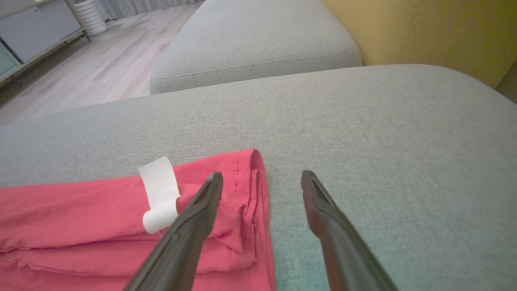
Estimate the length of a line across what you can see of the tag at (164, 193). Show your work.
Real size ≈ 2.5 cm
Endpoints: (147, 195), (179, 192)
Apparent size = sqrt((179 - 147)^2 + (195 - 192)^2) = 32 px
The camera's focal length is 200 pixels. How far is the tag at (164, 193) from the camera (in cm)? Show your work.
Depth = focal length * real size / apparent size = 200 * 2.5 / 32 = 15.6 cm
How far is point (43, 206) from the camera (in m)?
0.170
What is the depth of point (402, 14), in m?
0.374
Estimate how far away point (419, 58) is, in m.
0.402
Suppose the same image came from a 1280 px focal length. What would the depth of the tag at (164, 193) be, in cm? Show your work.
Depth = focal length * real size / apparent size = 1280 * 2.5 / 32 = 100.0 cm
